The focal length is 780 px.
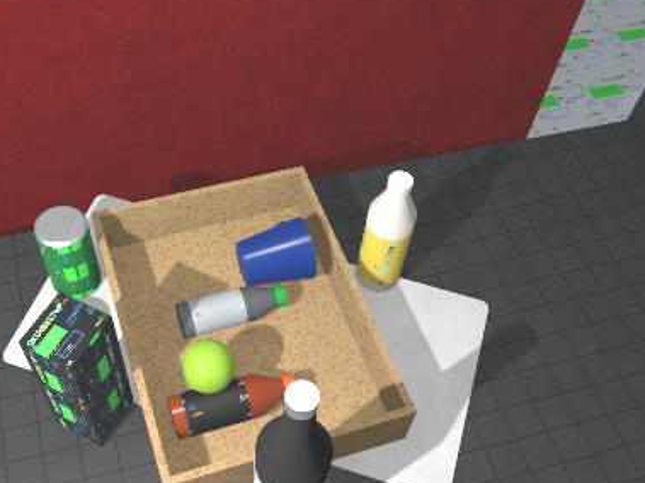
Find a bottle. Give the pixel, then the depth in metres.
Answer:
(291, 466), 0.705 metres

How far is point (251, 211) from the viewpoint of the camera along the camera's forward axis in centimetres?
114.0

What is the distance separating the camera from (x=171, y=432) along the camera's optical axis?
928mm

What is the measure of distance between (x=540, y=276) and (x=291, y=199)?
0.372 m

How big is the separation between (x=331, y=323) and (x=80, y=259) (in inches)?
13.24

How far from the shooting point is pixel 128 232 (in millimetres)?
1077

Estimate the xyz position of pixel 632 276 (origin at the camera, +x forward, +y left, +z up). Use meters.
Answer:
(1.146, -0.443, -0.052)

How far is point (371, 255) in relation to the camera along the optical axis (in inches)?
40.66

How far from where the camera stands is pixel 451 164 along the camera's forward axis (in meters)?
1.253

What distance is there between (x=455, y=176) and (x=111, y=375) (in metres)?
0.634

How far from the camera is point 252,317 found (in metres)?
1.008

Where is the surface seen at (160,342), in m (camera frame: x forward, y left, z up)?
(1.004, 0.211, -0.132)

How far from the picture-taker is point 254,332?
1.027 m

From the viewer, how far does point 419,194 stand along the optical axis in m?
1.208

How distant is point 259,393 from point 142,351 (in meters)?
0.182
